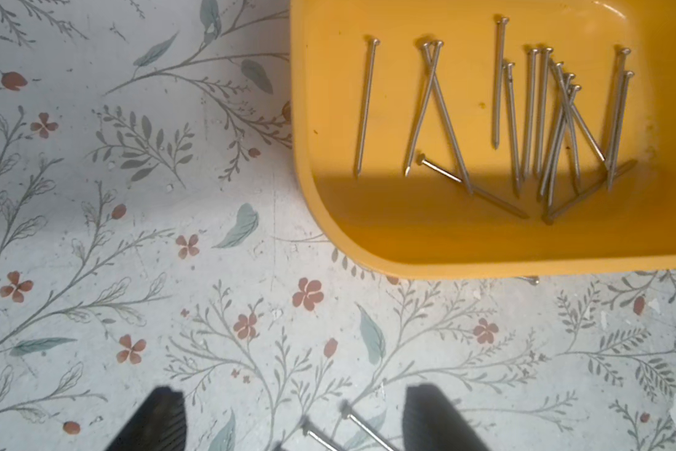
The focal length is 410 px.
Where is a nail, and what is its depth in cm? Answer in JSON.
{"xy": [373, 43], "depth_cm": 23.3}
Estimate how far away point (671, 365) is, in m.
0.248
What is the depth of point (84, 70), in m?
0.217
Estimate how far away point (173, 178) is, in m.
0.218
